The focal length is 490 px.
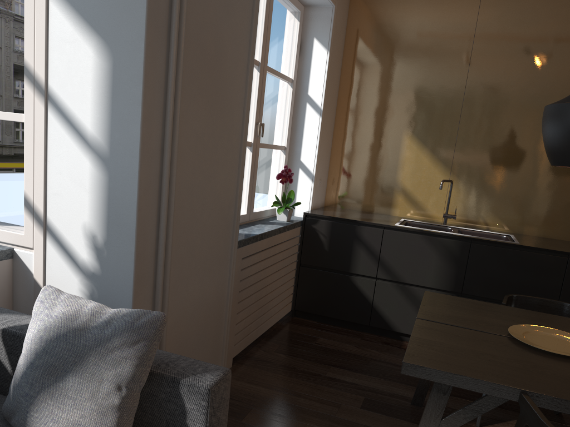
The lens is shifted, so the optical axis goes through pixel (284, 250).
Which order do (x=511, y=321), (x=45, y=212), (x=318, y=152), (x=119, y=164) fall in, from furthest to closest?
(x=318, y=152) → (x=511, y=321) → (x=45, y=212) → (x=119, y=164)

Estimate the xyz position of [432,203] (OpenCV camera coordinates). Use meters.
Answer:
(1.27, -0.41, 4.26)

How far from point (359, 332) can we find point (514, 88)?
230 centimetres

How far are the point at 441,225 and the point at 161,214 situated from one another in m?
2.72

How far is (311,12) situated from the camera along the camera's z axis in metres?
3.89

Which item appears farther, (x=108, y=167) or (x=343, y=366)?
(x=343, y=366)

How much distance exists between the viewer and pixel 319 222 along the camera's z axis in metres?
3.89

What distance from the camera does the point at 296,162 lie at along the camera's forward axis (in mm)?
4121

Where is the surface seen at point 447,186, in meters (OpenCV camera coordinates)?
(1.38, -0.55, 4.20)

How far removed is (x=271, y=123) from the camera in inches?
704

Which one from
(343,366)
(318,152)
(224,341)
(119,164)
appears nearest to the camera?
(119,164)

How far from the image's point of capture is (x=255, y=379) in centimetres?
294

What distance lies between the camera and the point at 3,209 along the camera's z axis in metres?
37.1

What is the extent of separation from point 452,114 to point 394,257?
4.47 ft

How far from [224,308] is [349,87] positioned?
250 centimetres

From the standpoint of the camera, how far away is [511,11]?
12.6ft

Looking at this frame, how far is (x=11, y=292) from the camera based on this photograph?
219 cm

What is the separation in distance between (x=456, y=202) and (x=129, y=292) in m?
3.09

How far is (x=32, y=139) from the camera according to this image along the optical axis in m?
2.02

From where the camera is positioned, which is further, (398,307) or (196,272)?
(398,307)

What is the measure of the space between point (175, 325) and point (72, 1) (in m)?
1.41

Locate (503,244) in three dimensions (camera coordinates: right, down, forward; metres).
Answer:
(1.54, -0.04, 3.46)

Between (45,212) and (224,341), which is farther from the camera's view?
(224,341)
